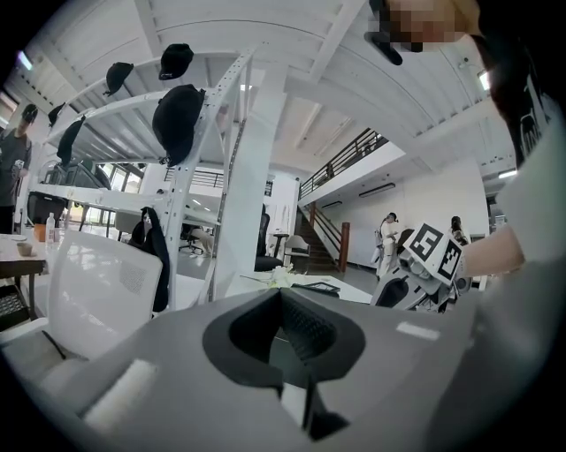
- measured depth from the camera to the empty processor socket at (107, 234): Empty processor socket not visible.
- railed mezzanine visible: Yes.
